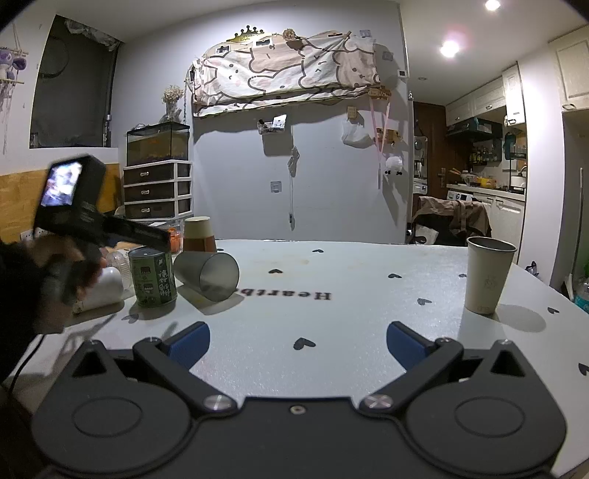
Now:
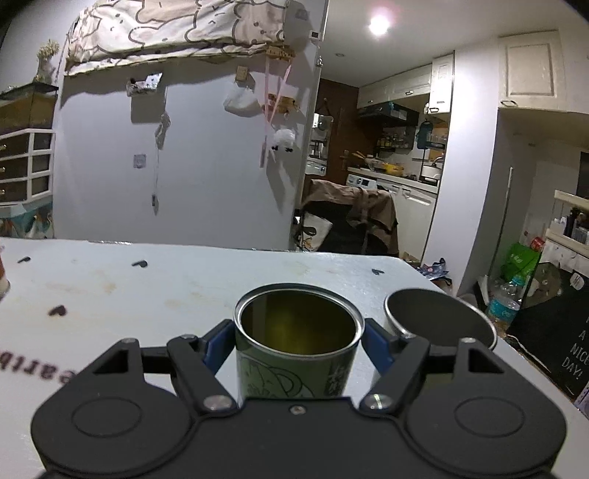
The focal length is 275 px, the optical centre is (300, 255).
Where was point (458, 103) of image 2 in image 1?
[529, 112]
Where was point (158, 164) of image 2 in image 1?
[292, 188]
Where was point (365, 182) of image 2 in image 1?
[463, 197]
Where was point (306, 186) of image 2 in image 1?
[415, 203]
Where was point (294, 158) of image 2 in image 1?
[403, 180]
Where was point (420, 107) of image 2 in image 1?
[501, 120]
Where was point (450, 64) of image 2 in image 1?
[516, 75]
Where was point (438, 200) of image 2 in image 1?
[526, 208]
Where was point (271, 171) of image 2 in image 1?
[386, 192]
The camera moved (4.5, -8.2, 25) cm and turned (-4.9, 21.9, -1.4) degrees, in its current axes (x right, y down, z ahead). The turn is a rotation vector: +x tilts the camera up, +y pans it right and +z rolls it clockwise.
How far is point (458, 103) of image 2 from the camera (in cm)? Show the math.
In image 1: (529, 112)
Lens distortion: too large to triangulate
Estimated depth ≈ 138.2 cm
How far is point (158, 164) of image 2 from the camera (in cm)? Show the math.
In image 1: (292, 188)
Lens distortion: too large to triangulate
Estimated depth ≈ 92.9 cm
